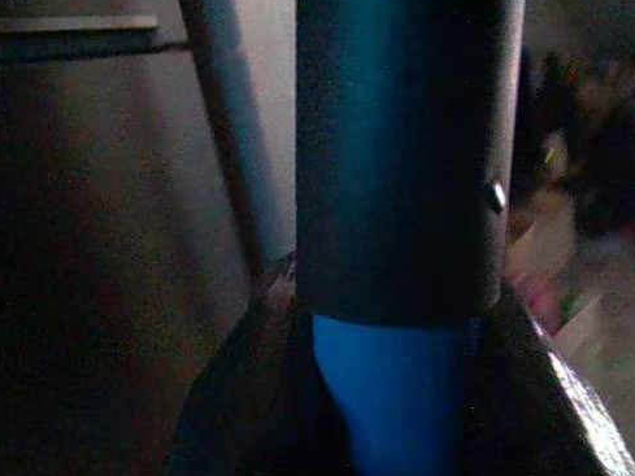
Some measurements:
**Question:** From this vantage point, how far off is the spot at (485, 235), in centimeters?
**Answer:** The depth is 6.1 centimeters.

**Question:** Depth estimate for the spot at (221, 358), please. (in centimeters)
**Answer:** It's 6.8 centimeters away.

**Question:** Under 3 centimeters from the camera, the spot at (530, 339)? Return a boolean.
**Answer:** false

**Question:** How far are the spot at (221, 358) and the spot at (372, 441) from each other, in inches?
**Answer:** About 0.8 inches apart.

